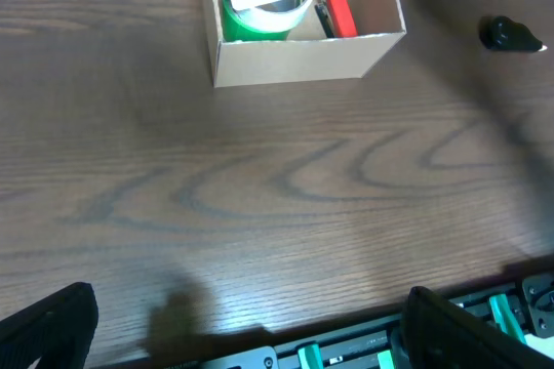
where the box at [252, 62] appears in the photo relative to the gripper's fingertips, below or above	above
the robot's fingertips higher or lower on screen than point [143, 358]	higher
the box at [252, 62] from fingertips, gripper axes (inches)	right by 0.2 / up by 1.4 / forward by 11.5
